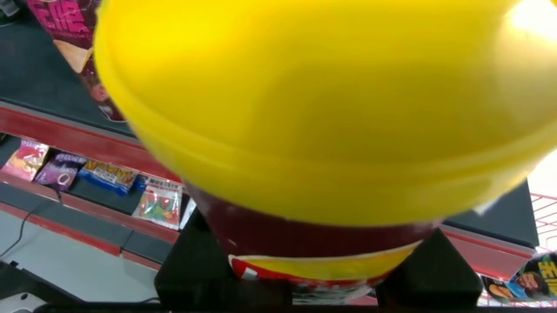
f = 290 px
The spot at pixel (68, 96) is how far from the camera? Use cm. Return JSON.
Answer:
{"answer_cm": 38.0}
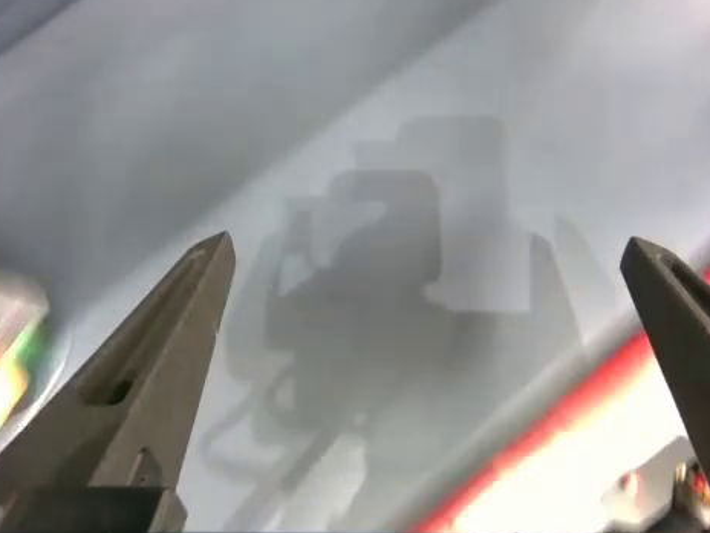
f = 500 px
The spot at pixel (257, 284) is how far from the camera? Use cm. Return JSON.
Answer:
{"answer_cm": 20.7}
